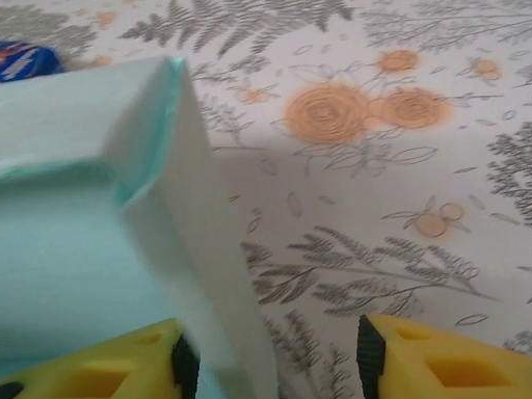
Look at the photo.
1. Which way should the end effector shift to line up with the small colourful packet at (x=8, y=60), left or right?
left
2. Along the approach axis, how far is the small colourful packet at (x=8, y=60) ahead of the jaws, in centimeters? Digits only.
15.9
